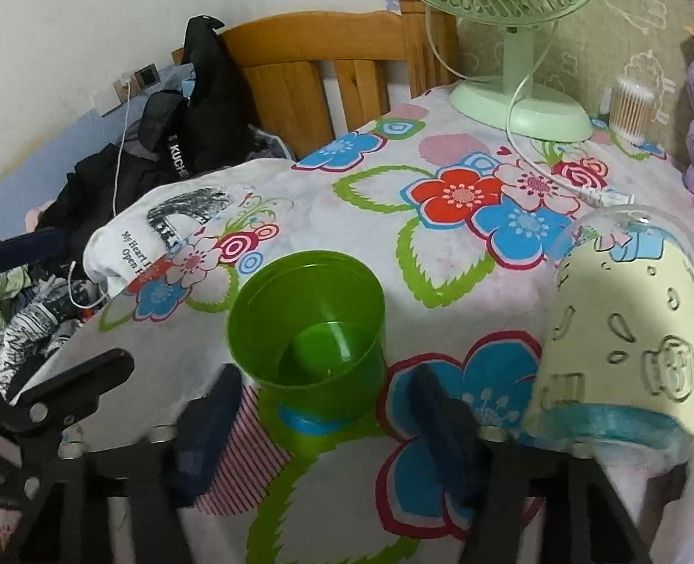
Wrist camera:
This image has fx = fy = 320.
the spot at pixel (169,318) distance from lens: 16.8 cm
the spot at pixel (90,375) depth estimate: 8.9 cm
Euclidean the spot at pixel (348,343)–the spot at pixel (169,318): 11.0 cm
